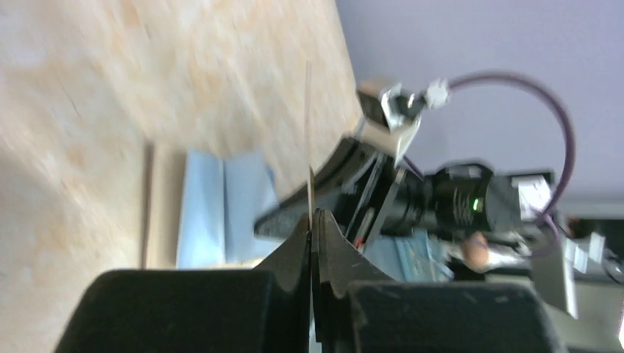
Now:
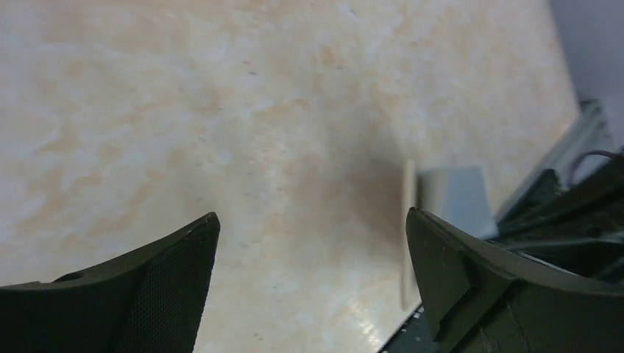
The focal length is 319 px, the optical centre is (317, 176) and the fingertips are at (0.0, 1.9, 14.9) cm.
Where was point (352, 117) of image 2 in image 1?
[166, 94]
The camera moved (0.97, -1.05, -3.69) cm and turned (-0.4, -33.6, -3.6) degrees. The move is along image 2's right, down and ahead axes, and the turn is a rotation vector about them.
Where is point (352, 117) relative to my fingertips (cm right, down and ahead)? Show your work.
In image 1: (166, 94)
Lens distortion: small
With the camera's turn undone = (166, 94) rotated by (0.4, 33.6, 3.6) degrees = (368, 96)
Parallax in y = 96 - 117 = -21 px
Pixels from centre = 96 - 176 = -80 px
Depth = (focal length * move down - pixels from centre * move ahead) / parallax = (319 * (-1.05) - (-80) * (-3.69)) / (-21) = (-334.95 - 295.2) / (-21) = -630.15 / (-21) = 30.0 cm
Right of the camera = (x - centre x) * depth / focal length = (352 - 317) * 30.0 / 319 = 3.3 cm
Down from the camera = (y - centre y) * depth / focal length = (117 - 176) * 30.0 / 319 = -5.5 cm
From the fingertips = (right, down, depth) - fingertips = (3.3, -5.5, 30.0) - (0.0, 1.9, 14.9) = (3.3, -7.4, 15.1) cm
Between the fingers? no
